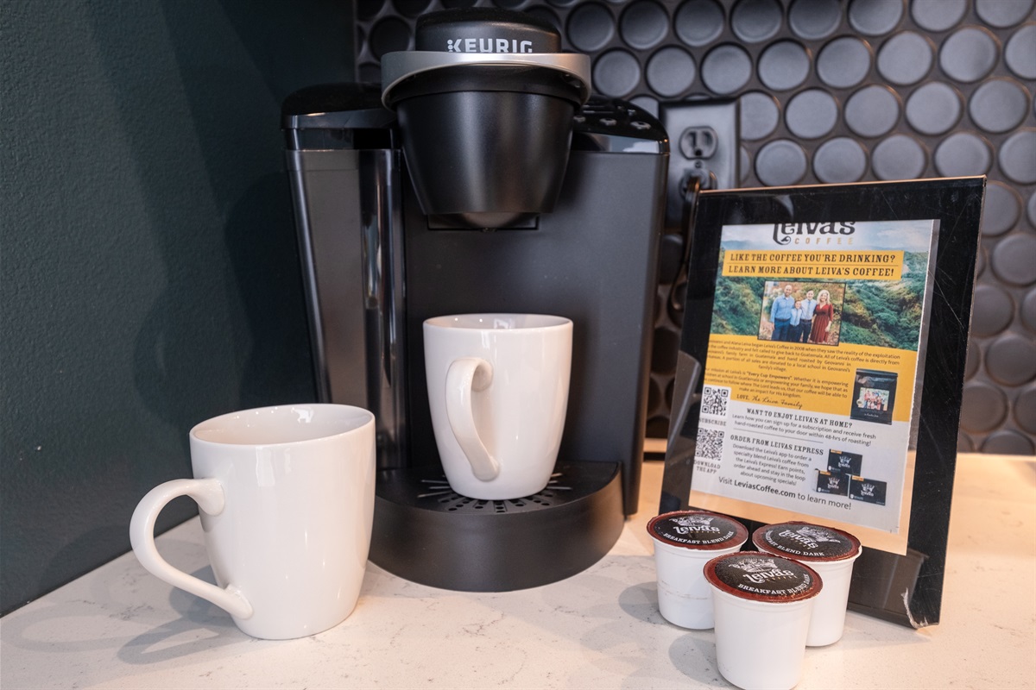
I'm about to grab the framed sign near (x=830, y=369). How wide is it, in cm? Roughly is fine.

Somewhere near 14 centimetres.

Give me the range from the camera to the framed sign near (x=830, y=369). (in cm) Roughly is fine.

It's 46 centimetres away.

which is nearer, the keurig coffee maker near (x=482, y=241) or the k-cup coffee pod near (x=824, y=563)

Looks like the k-cup coffee pod.

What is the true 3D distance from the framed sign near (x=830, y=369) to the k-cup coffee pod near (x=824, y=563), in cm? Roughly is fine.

approx 10 centimetres

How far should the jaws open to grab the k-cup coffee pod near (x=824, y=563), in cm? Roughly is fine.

Best guess: 5 centimetres.

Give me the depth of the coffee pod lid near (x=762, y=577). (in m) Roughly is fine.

Depth: 0.38 metres.

